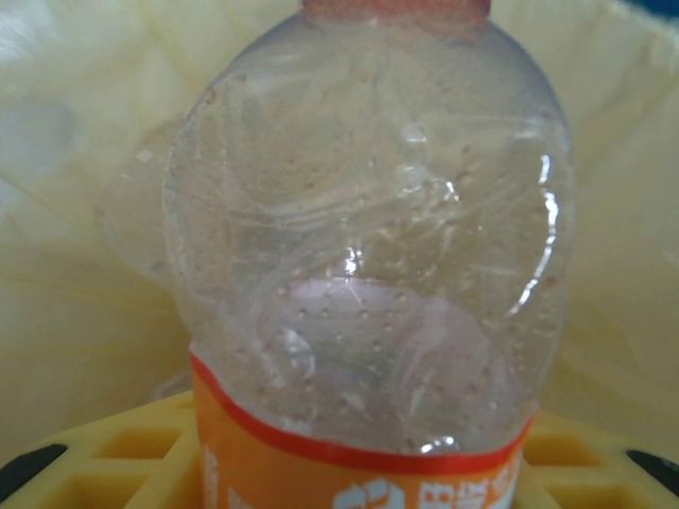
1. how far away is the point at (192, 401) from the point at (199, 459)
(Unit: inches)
0.9 inches
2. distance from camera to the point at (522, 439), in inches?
2.8 inches
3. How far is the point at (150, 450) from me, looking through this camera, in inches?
2.8 inches
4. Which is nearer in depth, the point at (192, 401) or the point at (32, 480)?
the point at (32, 480)
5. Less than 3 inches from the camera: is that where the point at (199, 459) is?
yep
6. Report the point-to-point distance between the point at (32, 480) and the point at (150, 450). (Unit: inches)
0.7 inches
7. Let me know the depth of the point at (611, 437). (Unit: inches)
2.6 inches
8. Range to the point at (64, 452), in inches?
2.4 inches
